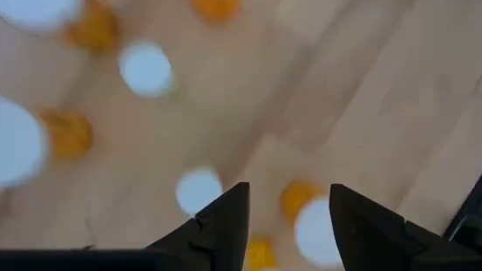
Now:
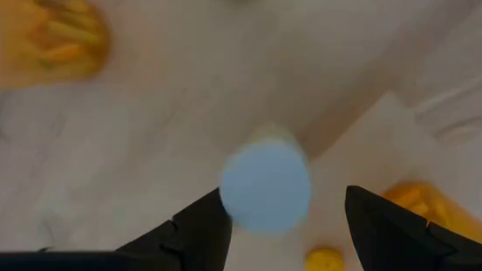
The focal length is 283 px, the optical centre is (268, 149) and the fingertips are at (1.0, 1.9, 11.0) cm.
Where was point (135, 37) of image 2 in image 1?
[110, 132]
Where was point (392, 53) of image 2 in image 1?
[267, 107]
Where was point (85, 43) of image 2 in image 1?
[80, 139]
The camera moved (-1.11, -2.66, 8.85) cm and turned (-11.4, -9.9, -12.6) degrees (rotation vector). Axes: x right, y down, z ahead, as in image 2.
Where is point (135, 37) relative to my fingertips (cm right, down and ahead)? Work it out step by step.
Match in image 1: (110, 132)
Lens distortion: small
Without the rotation = (110, 132) rotated by (11.4, 9.9, 12.6) degrees = (177, 50)
Disparity in x = 177 - 135 = 42 px
Pixels from centre = 177 - 268 = -91 px
Depth = (focal length × move right - pixels from centre × move ahead) / disparity = (283 × (-1.11) - (-91) × 8.85) / 42 = (-314.13 - (-805.35)) / 42 = 491.22 / 42 = 11.7 cm
Right of the camera = (x - centre x) × depth / focal length = (135 - 268) × 11.7 / 283 = -5.5 cm
Down from the camera = (y - centre y) × depth / focal length = (37 - 149) × 11.7 / 283 = -4.6 cm
Offset = (right, down, depth) - fingertips = (-5.5, -4.6, 11.7) - (1.0, 1.9, 11.0) = (-6.5, -6.5, 0.7) cm
Would closing now pinch that exact spot? no
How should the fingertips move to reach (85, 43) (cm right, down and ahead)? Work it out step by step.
Match in image 1: (80, 139)
Lens distortion: small
Without the rotation = (80, 139) rotated by (11.4, 9.9, 12.6) degrees = (150, 51)
Disparity in x = 150 - 85 = 65 px
Pixels from centre = 150 - 268 = -118 px
Depth = (focal length × move right - pixels from centre × move ahead) / disparity = (283 × (-1.11) - (-118) × 8.85) / 65 = (-314.13 - (-1044.3)) / 65 = 730.17 / 65 = 11.2 cm
Right of the camera = (x - centre x) × depth / focal length = (85 - 268) × 11.2 / 283 = -7.2 cm
Down from the camera = (y - centre y) × depth / focal length = (43 - 149) × 11.2 / 283 = -4.2 cm
Offset = (right, down, depth) - fingertips = (-7.2, -4.2, 11.2) - (1.0, 1.9, 11.0) = (-8.2, -6.1, 0.2) cm
Would closing now pinch that exact spot? no
